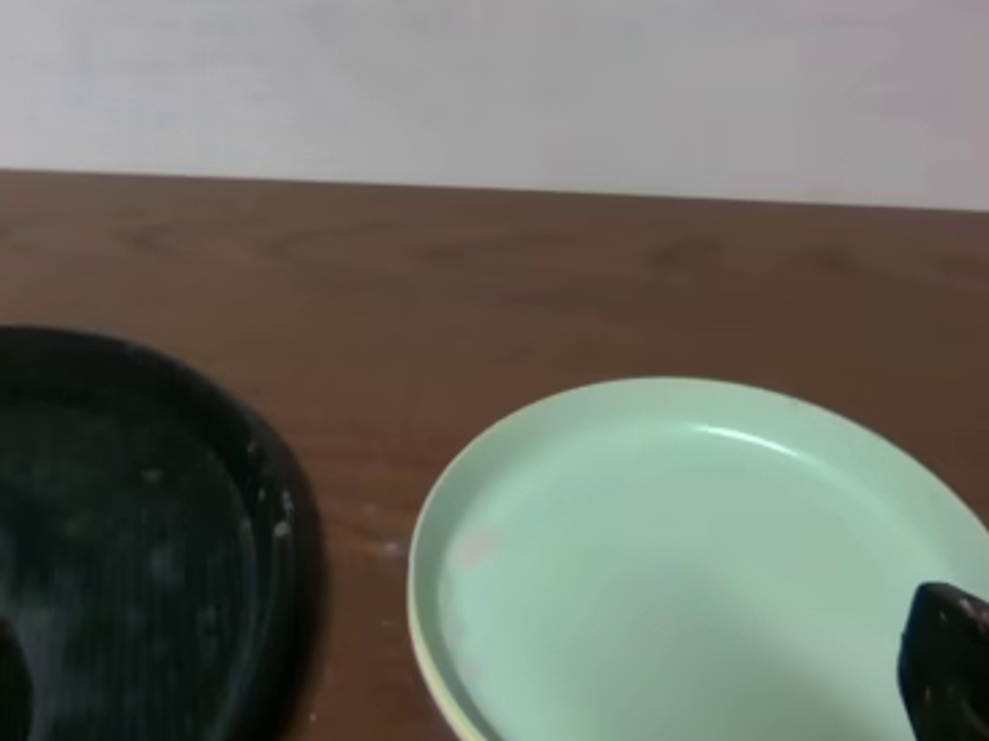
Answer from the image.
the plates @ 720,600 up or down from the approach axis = down
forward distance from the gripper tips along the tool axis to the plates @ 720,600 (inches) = 6.4
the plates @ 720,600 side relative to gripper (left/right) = right
